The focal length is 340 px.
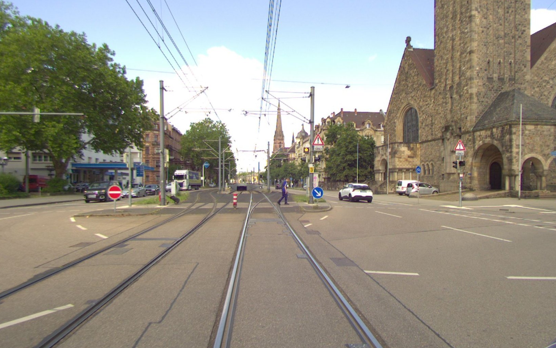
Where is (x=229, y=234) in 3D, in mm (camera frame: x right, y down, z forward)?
(-1327, 1625, 9358)

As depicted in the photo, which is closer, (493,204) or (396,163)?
(493,204)

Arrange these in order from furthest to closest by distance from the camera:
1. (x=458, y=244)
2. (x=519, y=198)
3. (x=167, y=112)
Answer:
(x=519, y=198) > (x=167, y=112) > (x=458, y=244)

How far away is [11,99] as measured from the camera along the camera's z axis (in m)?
37.7

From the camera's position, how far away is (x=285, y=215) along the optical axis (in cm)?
1461

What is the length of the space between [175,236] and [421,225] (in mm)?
8105

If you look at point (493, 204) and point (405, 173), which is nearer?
point (493, 204)

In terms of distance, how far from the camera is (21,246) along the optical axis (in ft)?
26.1

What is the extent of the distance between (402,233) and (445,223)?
3586 millimetres

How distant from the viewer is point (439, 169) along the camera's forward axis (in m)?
41.7

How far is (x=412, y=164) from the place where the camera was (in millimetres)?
45722

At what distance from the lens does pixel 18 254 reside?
276 inches

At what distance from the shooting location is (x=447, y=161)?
3937 centimetres

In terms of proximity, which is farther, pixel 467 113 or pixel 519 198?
pixel 467 113

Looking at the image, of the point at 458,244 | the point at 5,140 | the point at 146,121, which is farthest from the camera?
the point at 146,121

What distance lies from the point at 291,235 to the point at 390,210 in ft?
34.4

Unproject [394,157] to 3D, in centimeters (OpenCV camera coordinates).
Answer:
(1590, -213, 4596)

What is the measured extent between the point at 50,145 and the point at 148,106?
14.0 metres

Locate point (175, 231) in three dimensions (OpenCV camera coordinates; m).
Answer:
(-3.01, 1.63, 9.97)

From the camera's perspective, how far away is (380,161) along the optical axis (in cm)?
5052

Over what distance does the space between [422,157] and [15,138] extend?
48.0 metres

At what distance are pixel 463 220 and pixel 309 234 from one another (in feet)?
25.9

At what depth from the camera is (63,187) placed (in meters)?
41.6
